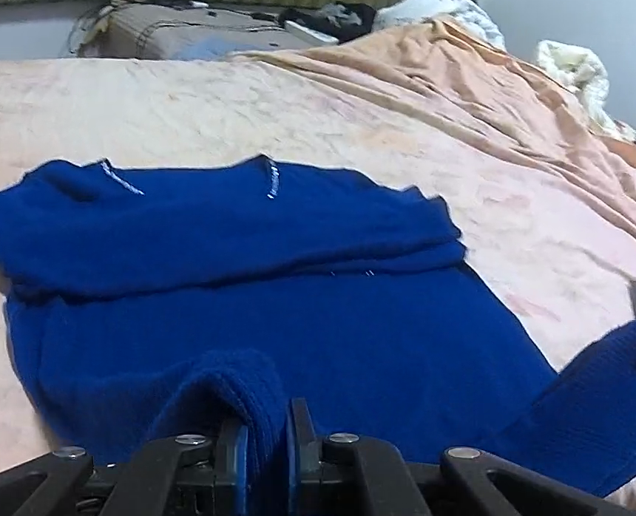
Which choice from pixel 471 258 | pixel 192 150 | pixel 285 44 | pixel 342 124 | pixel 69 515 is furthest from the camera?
pixel 285 44

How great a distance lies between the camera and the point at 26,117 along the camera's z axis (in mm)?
599

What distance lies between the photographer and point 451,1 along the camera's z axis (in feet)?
3.850

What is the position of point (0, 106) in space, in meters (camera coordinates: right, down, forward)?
(-0.404, -0.200, 0.608)

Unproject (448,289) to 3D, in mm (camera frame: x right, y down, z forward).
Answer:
(118, 28, 489)

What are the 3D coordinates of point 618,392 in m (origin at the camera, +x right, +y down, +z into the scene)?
(0.176, 0.075, 0.280)

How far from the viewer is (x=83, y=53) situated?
4.608ft

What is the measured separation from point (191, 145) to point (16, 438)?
17.11 inches

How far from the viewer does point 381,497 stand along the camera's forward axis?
78mm

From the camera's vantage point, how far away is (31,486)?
3.07 inches

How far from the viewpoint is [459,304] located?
0.472 meters

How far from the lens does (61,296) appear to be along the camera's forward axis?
13.83 inches

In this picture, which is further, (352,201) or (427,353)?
(352,201)

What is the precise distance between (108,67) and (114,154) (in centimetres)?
33.8

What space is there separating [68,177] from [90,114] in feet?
0.665

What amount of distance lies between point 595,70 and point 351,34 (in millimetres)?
663

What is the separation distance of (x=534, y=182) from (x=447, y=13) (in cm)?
52.8

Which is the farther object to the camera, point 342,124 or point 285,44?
point 285,44

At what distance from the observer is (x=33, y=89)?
677mm

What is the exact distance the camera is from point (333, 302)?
0.433 m

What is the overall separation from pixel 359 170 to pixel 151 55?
781 millimetres

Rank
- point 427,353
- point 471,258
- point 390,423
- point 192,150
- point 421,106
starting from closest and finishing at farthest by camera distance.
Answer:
point 390,423 < point 427,353 < point 471,258 < point 192,150 < point 421,106

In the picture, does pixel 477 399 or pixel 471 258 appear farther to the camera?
pixel 471 258
